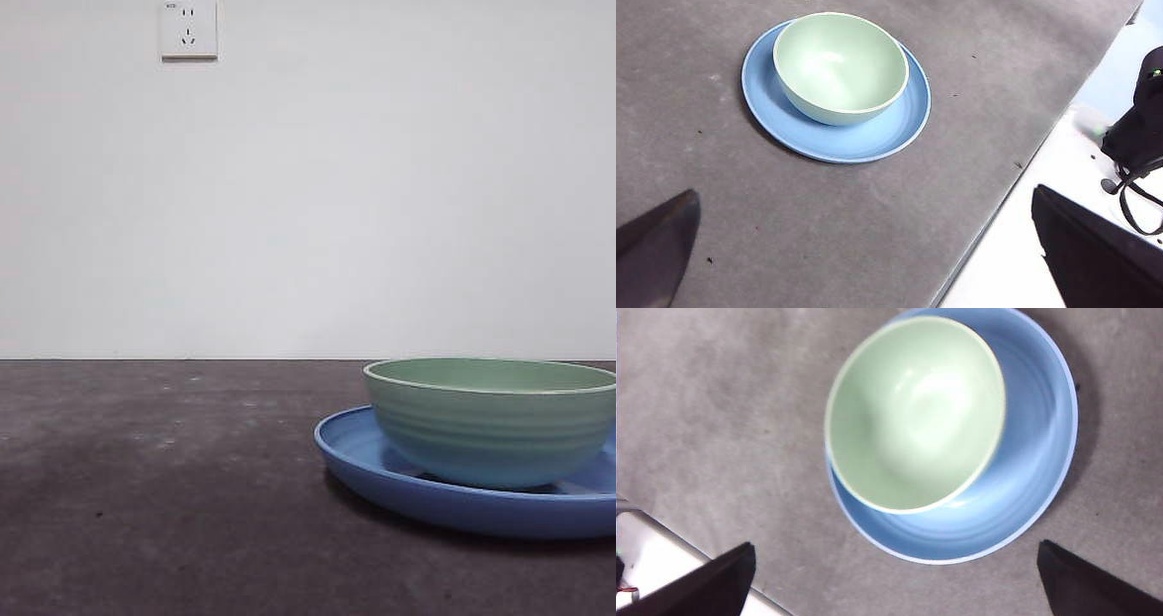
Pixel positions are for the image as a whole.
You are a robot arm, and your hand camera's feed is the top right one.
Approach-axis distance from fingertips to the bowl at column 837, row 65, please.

approximately 38.3 centimetres

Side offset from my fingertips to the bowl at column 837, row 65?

left 3.5 centimetres

